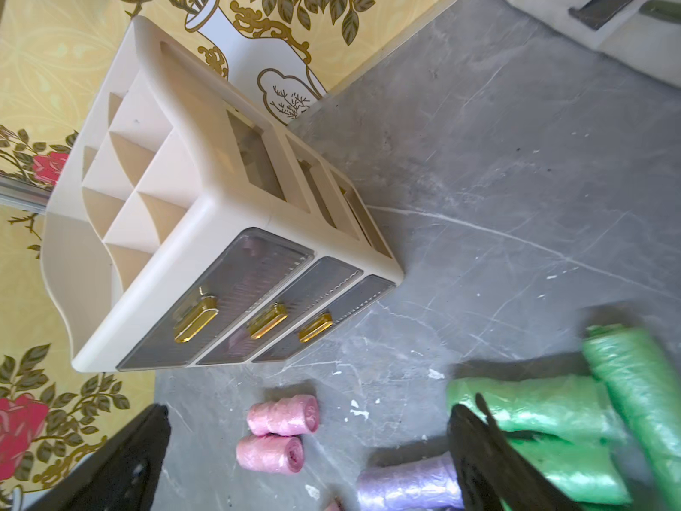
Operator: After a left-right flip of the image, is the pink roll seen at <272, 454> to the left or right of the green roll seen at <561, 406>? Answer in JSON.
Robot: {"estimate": "right"}
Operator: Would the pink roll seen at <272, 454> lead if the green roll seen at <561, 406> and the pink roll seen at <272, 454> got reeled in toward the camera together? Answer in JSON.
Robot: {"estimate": "no"}
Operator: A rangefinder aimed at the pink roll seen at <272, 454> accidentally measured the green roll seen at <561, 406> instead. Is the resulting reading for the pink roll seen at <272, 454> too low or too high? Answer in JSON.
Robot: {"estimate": "too low"}
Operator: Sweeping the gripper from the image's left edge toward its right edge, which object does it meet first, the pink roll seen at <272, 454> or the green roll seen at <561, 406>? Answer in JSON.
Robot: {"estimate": "the pink roll"}
